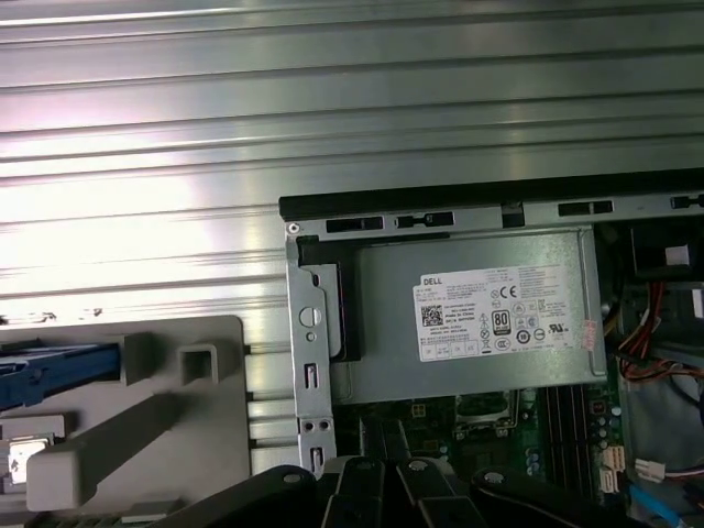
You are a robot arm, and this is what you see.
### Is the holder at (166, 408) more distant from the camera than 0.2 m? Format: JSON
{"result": true}

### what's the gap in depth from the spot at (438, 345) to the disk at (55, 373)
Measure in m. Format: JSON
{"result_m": 0.042}

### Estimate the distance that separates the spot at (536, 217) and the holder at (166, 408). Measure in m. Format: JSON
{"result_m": 0.313}

